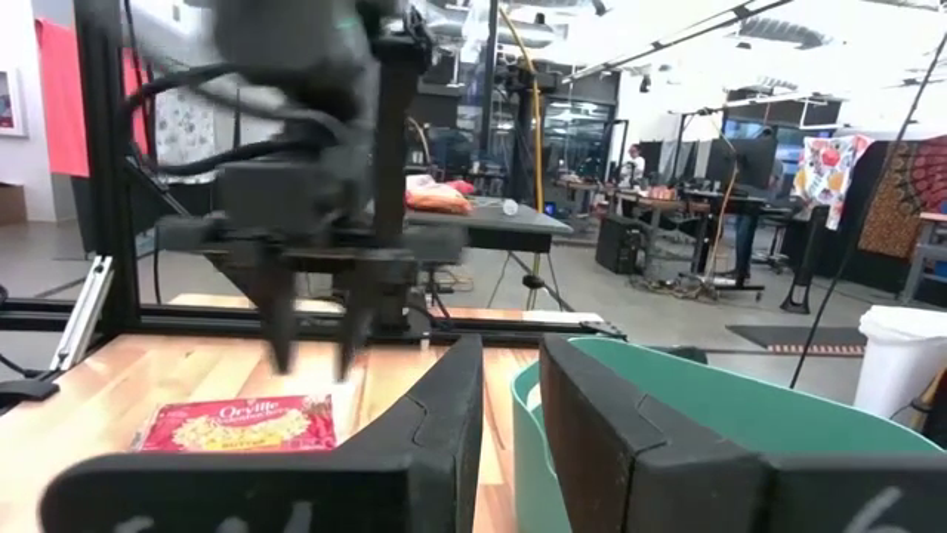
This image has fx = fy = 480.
**Question:** Which one, up or down in the camera frame, makes the tool point straight at the red popcorn packet near (284, 422)?
**Answer:** down

**Question:** How far must you still advance to be level with the red popcorn packet near (284, 422) in millimeters?
**Answer:** 293

**Question:** Say whether the red popcorn packet near (284, 422) is left of the gripper. Yes or no?
**Answer:** yes

